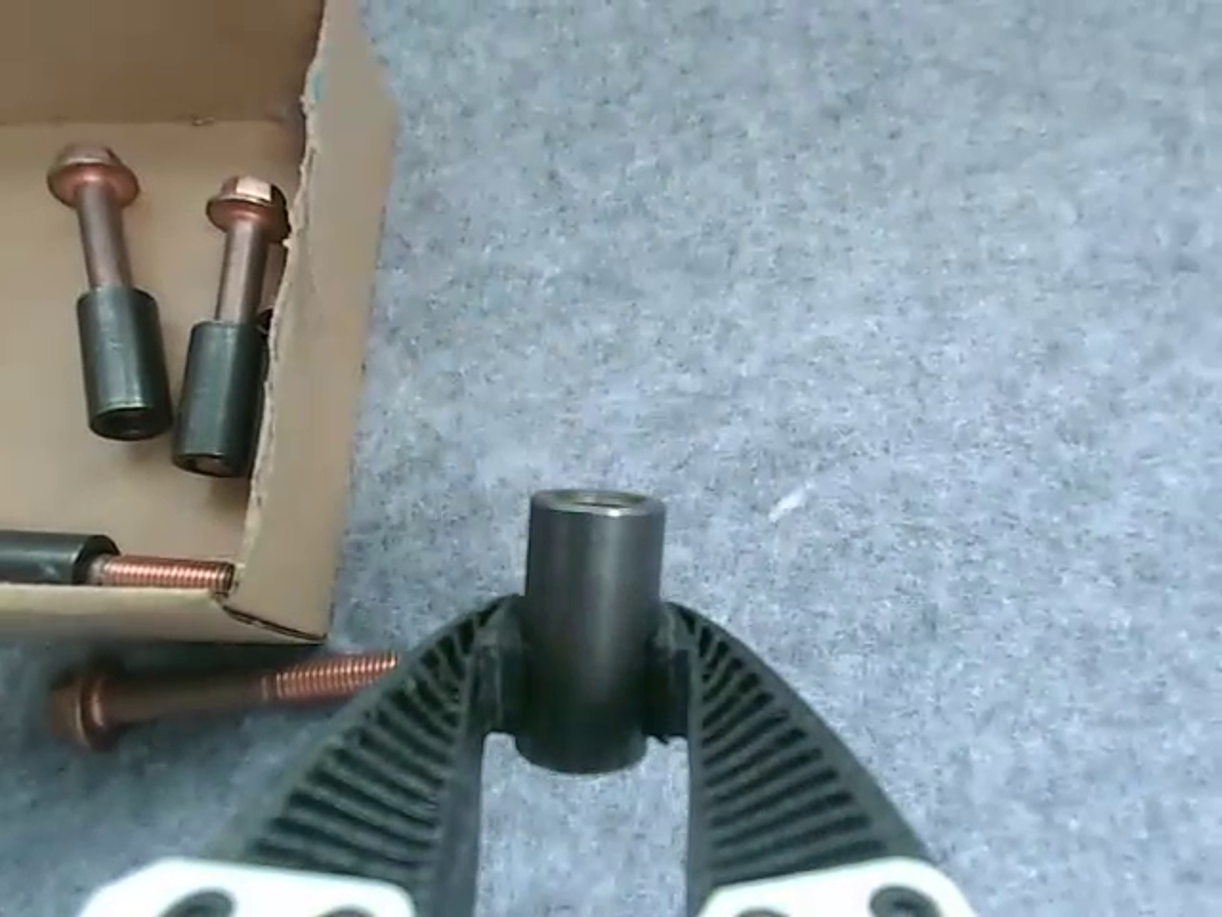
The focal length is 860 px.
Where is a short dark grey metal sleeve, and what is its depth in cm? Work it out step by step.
Location: (592, 602)
Edge pixels: (519, 630), (653, 634)
Size in the image = √((653 − 519)² + (634 − 630)²) = 134 px
Physical size ≈ 1.8 cm
Distance from the camera = focal length × physical size ÷ size in the image = 860 × 1.8 ÷ 134 = 11.6 cm
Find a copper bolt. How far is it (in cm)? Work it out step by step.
Location: (90, 180)
Edge pixels: (93, 146), (93, 287)
Size in the image = 287 − 146 = 141 px
Physical size ≈ 3.9 cm
Distance from the camera = focal length × physical size ÷ size in the image = 860 × 3.9 ÷ 141 = 23.8 cm
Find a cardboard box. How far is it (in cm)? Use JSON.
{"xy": [205, 90], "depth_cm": 22.9}
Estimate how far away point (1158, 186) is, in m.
0.225
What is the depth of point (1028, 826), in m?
0.178
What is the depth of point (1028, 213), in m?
0.224
